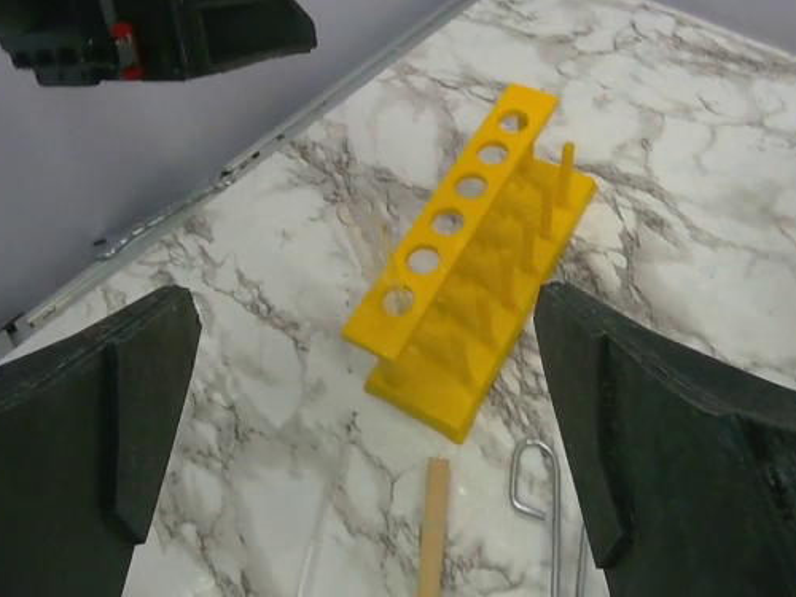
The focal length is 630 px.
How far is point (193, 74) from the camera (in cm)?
21.5
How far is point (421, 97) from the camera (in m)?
0.60
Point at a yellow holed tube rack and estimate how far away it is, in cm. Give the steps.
Location: (470, 303)
Edges: (394, 403), (555, 98)
Size in the image = √((555 − 394)² + (403 − 98)²) = 345 px
Physical size ≈ 24.3 cm
Distance = focal length × physical size / size in the image = 630 × 24.3 / 345 = 44.4 cm
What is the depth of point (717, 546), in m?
0.07
